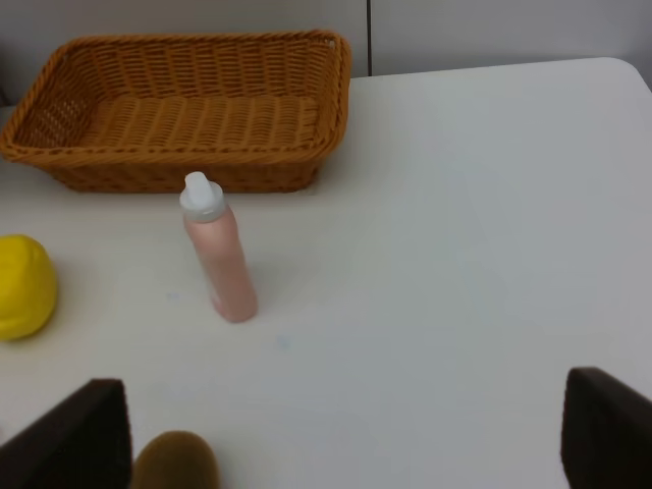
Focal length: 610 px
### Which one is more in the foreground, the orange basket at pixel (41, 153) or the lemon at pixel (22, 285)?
The lemon is nearer the lens.

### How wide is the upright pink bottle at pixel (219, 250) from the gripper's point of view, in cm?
2.9 centimeters wide.

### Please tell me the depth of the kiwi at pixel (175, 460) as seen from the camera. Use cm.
It's roughly 35.1 centimeters from the lens.

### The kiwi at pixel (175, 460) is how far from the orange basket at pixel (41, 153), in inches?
Around 12.2 inches.

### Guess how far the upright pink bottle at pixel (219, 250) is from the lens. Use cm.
Around 40.3 centimeters.

